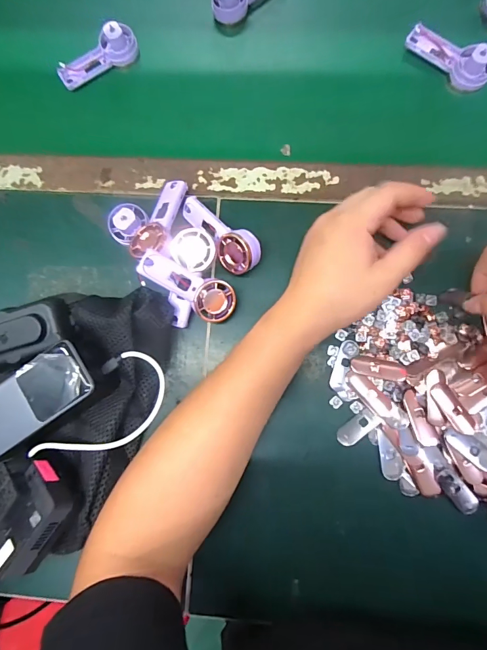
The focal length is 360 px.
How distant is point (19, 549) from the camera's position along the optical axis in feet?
0.949

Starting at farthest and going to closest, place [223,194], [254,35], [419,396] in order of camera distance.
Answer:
[254,35] → [223,194] → [419,396]

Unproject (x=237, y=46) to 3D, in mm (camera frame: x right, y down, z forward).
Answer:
(-6, -323, 422)

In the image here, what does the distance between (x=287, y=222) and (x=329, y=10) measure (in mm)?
271

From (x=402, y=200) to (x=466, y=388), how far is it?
0.587 feet

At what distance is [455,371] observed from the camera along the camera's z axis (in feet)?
1.108

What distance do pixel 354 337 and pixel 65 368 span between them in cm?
26.3

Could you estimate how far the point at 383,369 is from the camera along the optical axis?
13.67 inches

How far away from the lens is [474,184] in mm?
368

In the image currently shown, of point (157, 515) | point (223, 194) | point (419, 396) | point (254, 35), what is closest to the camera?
point (157, 515)

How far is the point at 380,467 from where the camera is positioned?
0.339 meters

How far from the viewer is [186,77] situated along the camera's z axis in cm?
43.1

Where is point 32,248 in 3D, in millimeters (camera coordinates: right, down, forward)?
(-222, -80, 382)

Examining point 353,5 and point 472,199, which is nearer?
point 472,199

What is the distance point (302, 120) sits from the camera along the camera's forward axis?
0.460m

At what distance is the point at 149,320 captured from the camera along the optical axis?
0.334 m

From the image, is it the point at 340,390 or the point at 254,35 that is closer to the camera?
the point at 340,390

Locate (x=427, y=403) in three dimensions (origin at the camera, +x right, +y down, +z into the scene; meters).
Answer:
(0.169, 0.072, 0.333)

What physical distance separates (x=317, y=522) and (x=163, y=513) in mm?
159

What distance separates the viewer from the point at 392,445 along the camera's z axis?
1.107ft

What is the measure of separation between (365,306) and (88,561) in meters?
0.288

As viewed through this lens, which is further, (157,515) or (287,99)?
(287,99)

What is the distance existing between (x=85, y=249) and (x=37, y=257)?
0.169 ft
